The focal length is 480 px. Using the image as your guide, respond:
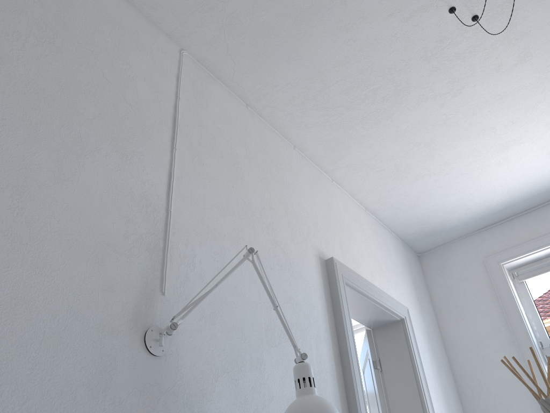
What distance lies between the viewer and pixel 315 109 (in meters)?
2.77

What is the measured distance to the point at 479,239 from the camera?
3.91m

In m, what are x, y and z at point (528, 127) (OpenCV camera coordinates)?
(1.60, -0.52, 3.02)

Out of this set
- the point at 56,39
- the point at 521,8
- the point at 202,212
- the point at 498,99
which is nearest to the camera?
the point at 56,39

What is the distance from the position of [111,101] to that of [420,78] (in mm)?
1686

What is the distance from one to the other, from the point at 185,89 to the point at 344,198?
1.50m

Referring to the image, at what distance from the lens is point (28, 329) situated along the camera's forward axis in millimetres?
1173

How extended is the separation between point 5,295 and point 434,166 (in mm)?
2776

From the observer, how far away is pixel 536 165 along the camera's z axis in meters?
3.33

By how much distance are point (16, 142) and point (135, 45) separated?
2.87 ft

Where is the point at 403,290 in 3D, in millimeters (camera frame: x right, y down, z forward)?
(948, 587, 3509)

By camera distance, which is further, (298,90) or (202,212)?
(298,90)

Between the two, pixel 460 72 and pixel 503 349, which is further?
pixel 503 349

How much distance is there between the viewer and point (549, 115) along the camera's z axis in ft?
9.65

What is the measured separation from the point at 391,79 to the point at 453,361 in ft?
7.31

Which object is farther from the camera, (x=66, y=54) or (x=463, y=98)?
(x=463, y=98)

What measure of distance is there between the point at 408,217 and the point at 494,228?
2.50ft

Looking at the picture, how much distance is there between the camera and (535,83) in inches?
107

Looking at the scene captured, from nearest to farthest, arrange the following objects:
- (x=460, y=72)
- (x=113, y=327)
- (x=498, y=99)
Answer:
(x=113, y=327) → (x=460, y=72) → (x=498, y=99)

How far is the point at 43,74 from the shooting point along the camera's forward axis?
1.57m

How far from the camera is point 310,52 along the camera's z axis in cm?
246

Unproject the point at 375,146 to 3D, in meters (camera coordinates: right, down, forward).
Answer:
(0.64, -0.41, 3.06)

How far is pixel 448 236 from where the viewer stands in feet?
13.1
